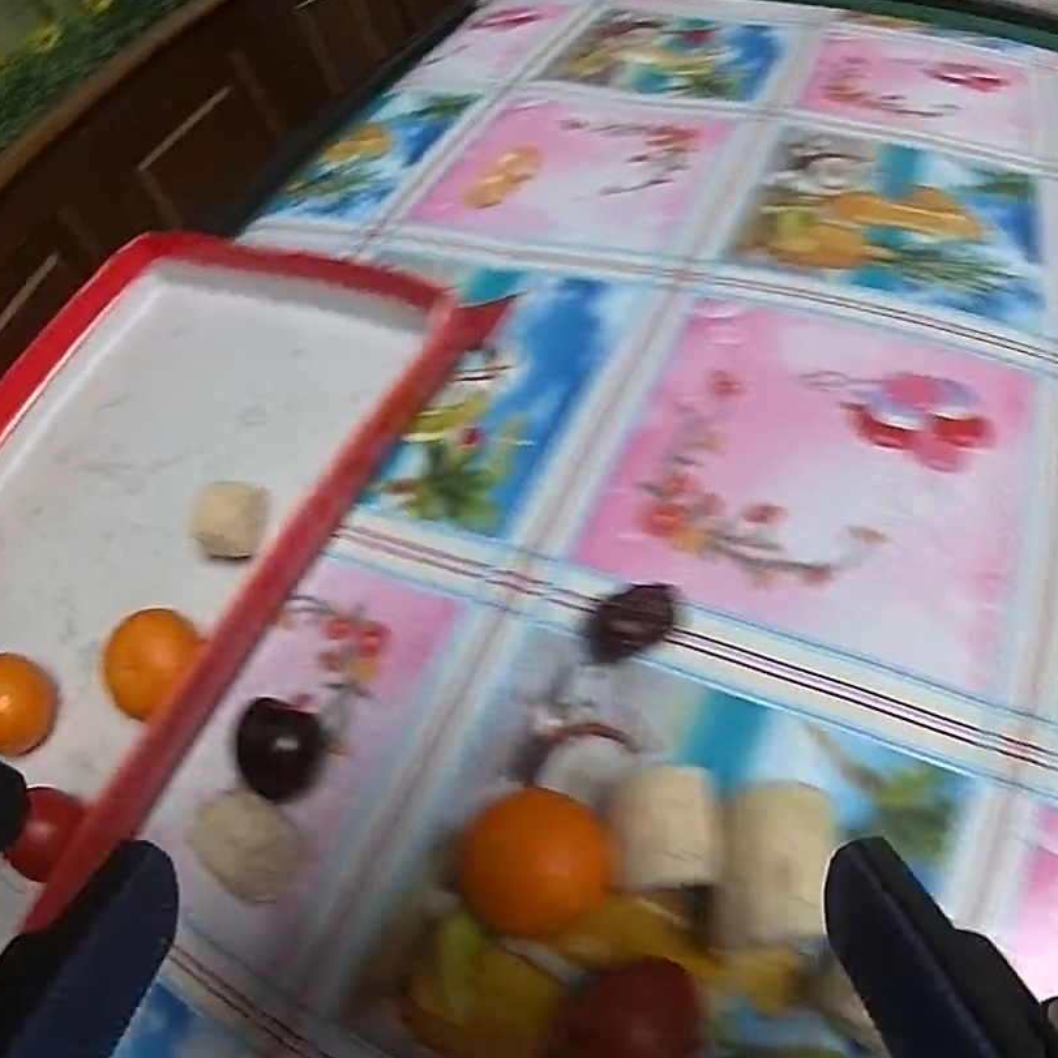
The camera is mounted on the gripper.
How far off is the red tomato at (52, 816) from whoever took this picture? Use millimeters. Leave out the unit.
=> 208
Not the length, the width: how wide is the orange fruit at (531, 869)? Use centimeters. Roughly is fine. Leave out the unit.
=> 3
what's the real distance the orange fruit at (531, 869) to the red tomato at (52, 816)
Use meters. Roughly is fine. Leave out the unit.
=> 0.15
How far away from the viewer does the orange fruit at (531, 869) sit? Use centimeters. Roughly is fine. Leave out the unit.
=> 16
